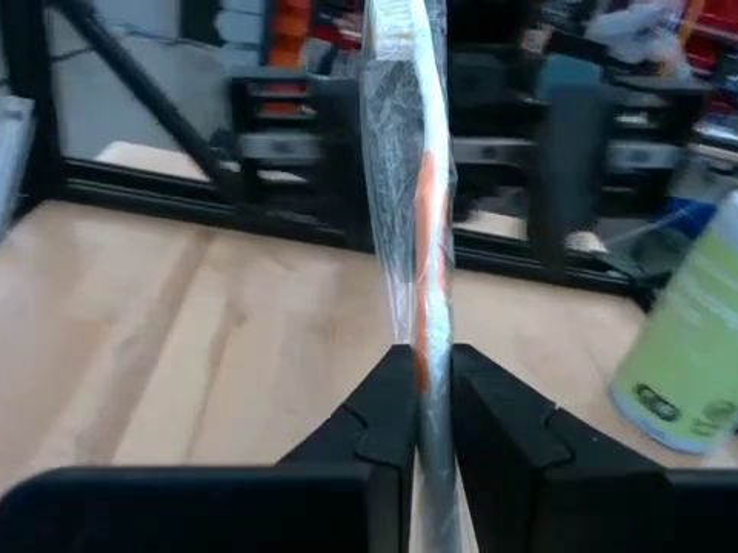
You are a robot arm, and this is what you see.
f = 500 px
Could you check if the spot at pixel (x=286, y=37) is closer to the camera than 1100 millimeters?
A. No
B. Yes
A.
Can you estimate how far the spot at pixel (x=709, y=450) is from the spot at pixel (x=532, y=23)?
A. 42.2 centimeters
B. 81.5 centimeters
A.
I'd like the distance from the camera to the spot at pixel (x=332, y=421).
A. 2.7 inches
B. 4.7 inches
A.
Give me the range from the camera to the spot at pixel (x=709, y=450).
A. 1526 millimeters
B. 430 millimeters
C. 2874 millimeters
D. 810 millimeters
B.
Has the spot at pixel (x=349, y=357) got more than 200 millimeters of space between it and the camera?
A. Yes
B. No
A.
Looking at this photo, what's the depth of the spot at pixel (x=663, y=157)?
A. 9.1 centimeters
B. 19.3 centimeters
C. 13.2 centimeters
B.
